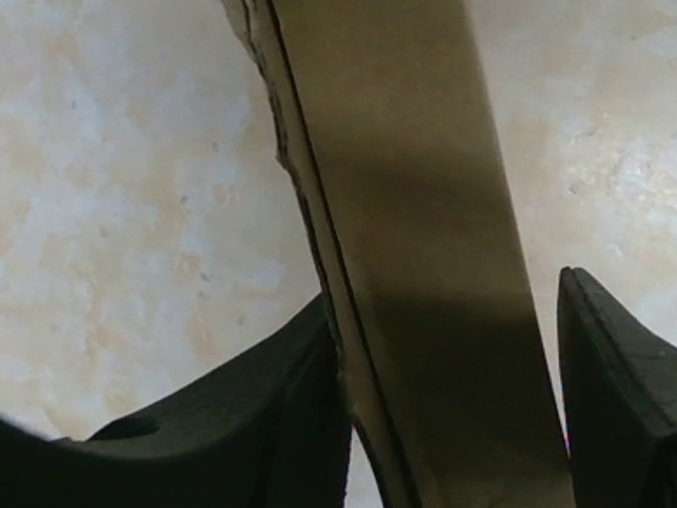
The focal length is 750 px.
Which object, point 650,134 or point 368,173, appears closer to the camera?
point 368,173

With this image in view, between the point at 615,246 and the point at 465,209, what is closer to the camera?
the point at 465,209

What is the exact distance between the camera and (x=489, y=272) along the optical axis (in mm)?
121

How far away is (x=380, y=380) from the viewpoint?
0.125 meters

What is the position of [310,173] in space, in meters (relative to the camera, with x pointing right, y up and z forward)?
(-0.004, 0.013, 0.118)

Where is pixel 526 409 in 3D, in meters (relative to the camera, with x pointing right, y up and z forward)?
(0.033, -0.027, 0.128)

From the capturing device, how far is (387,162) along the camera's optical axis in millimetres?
117

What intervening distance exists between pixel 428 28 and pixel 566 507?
8.6 cm

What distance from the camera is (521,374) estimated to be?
127 mm

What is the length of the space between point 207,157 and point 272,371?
181 millimetres

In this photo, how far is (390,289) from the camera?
0.400 ft

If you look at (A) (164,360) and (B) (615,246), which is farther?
(A) (164,360)

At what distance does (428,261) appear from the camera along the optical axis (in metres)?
0.120

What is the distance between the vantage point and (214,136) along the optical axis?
26.5cm

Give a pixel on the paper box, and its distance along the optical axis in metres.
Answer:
(394, 120), 0.115 metres

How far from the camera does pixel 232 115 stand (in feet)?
0.857

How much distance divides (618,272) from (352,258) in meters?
0.158

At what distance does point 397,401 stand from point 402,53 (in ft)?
0.185
